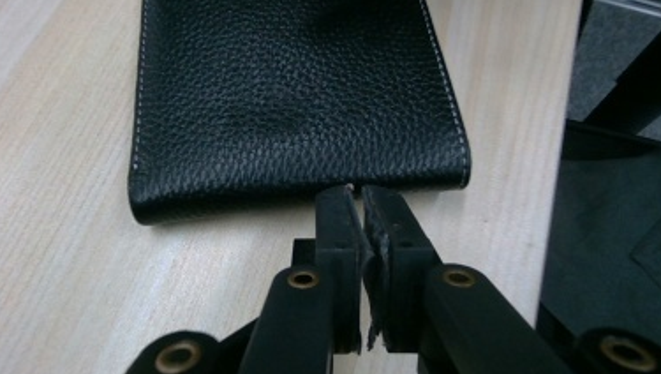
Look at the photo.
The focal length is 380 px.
Operator: Quick one: depth of point [62, 200]?
Robot: 12 cm
Operator: Distance from the wallet @ [297, 85] to point [286, 302]?
Robot: 8 cm
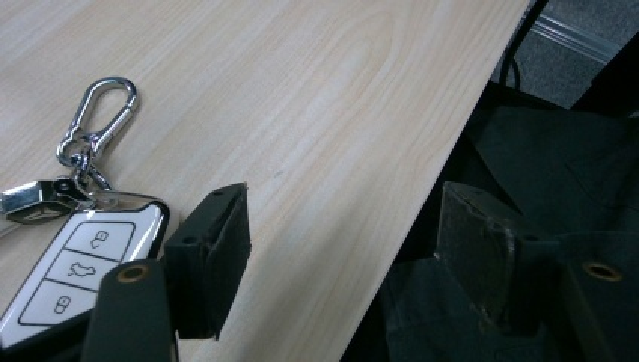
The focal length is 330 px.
Operator: Quick one: depth of point [225, 122]?
Robot: 15 cm
Operator: Distance from point [225, 122] to the car key @ [71, 267]?
Robot: 8 cm
